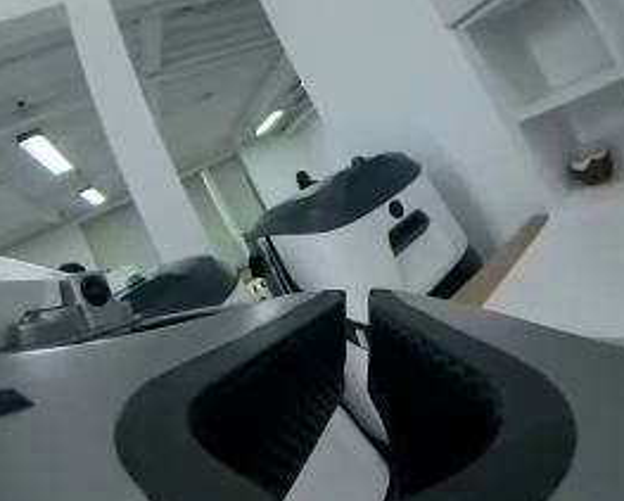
What's the distance between point (371, 10) and point (359, 200) in centimeters? 75.2 centimetres.
Distance, point (290, 86) to point (326, 117) in centimeters? 338.1 centimetres.
What is the true 3D distance from point (454, 231) to point (449, 119) in centimeters? 39.0 centimetres.
